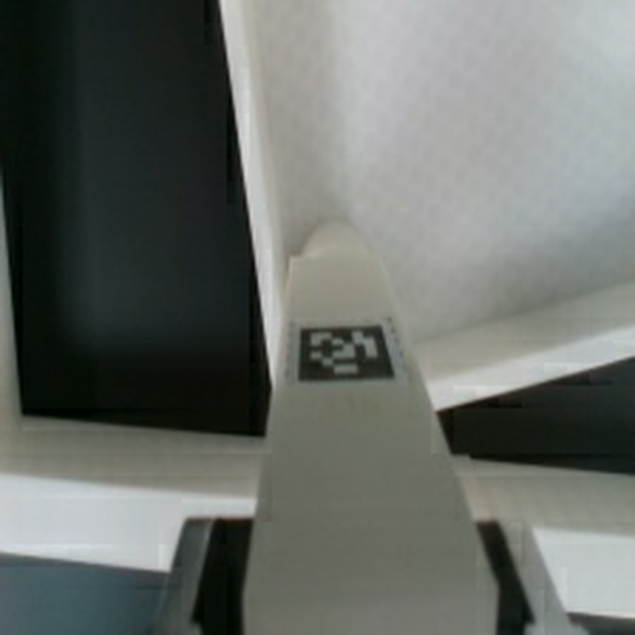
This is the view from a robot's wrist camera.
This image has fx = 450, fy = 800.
What is the distance between the camera and the spot at (63, 256)? -> Approximately 0.189 m.
please estimate depth for the spot at (610, 282) -> Around 0.184 m.
Does the spot at (489, 86) sit beyond the 0.08 m mark from the camera? Answer yes or no. -> yes
How far from the camera would you say the spot at (174, 111) is? -> 0.178 m or so.
Along the viewing direction, how far away is the spot at (318, 35)? -> That's 0.171 m.
